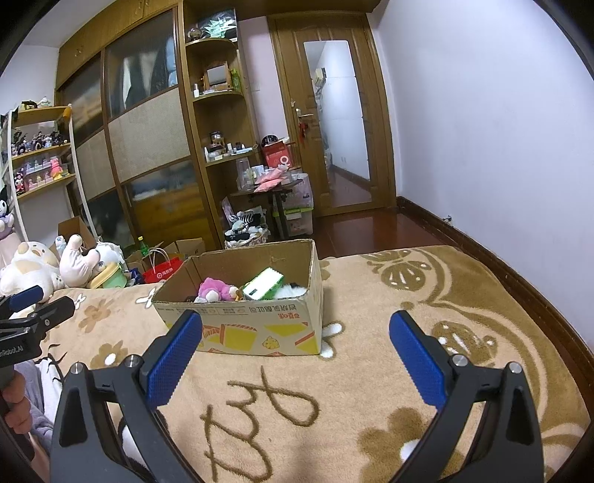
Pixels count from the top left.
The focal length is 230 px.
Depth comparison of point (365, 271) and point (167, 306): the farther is point (365, 271).
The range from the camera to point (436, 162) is 52.5 inches.
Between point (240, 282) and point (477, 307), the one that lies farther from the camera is point (240, 282).
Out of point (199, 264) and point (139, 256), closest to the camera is point (199, 264).
